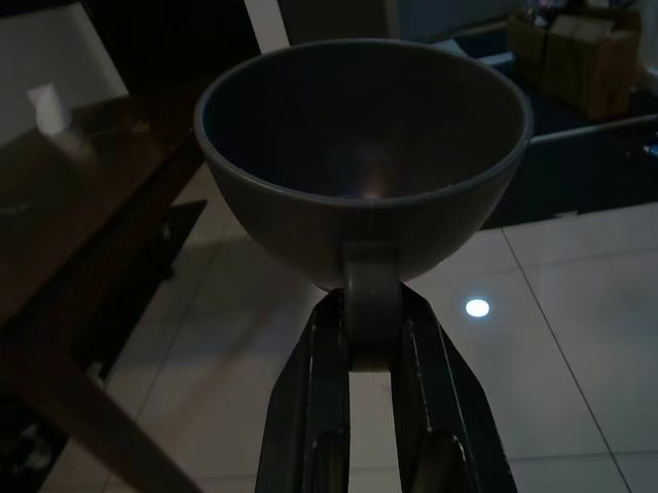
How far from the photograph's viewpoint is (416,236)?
0.309 feet

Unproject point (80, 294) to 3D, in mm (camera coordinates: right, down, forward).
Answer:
(-281, 56, 467)

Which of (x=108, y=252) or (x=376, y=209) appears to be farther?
(x=108, y=252)

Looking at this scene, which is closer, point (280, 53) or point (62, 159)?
point (280, 53)

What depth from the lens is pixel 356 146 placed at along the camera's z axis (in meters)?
0.17

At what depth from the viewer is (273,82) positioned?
0.14 meters

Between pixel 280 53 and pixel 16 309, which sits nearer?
pixel 280 53

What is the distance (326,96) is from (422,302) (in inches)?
3.89

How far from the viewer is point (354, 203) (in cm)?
8.5

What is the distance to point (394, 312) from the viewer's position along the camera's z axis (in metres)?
0.08

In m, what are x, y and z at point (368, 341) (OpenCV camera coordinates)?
(0.007, 0.019, 0.083)

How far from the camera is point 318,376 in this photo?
0.07 m

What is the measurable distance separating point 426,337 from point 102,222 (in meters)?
0.54

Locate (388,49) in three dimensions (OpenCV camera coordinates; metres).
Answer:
(0.019, -0.068, 0.147)

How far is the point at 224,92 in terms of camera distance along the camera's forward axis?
12.8 centimetres

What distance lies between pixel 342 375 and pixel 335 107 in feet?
0.38

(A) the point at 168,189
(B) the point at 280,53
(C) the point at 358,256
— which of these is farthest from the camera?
(A) the point at 168,189

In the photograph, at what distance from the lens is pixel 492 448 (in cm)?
6.4

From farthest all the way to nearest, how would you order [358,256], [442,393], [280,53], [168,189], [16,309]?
[168,189] > [16,309] > [280,53] > [358,256] > [442,393]

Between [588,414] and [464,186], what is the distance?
96.7cm

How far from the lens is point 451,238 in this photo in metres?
0.10

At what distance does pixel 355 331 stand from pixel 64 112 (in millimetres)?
1351
